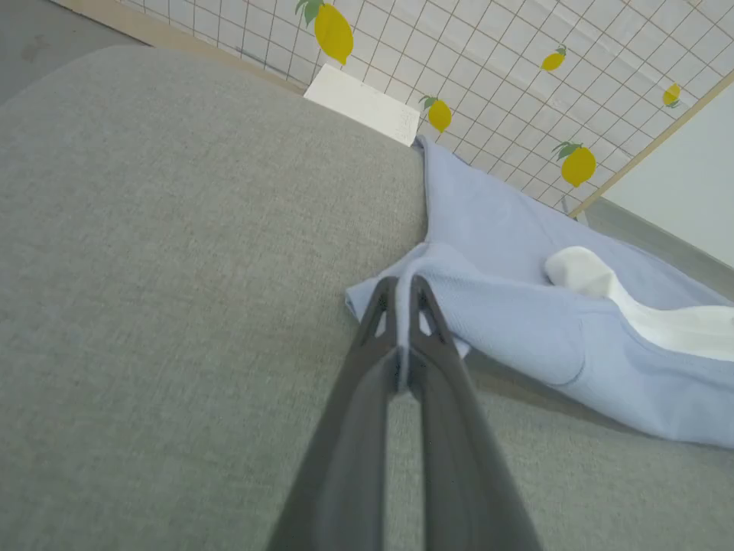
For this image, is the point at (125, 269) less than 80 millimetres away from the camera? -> nope
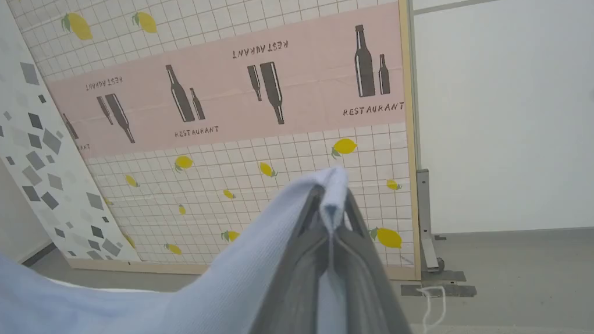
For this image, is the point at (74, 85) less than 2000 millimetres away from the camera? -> yep
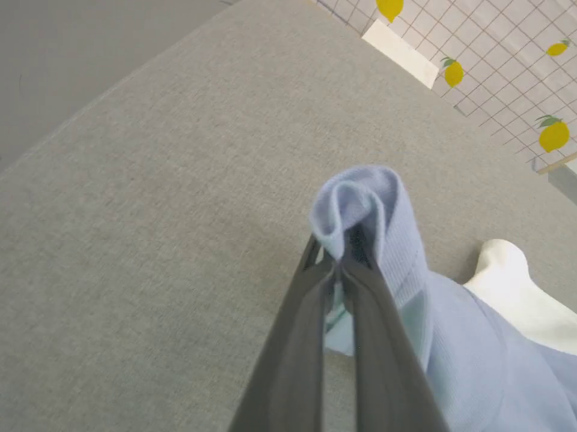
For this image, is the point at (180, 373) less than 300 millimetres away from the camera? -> yep
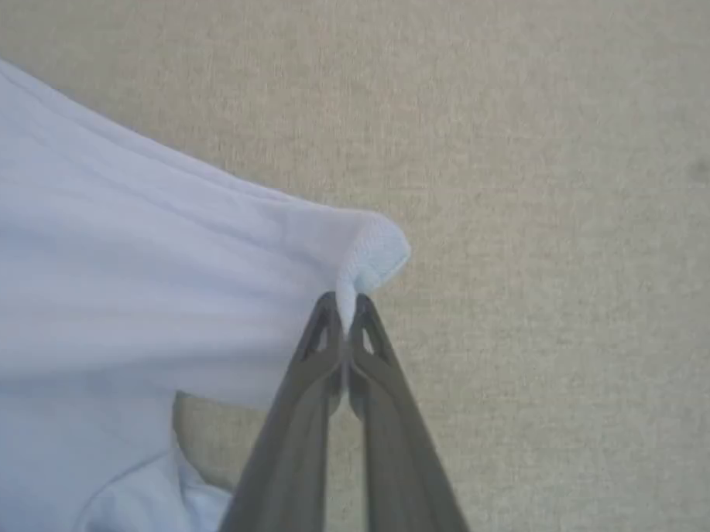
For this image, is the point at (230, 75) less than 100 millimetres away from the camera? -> nope
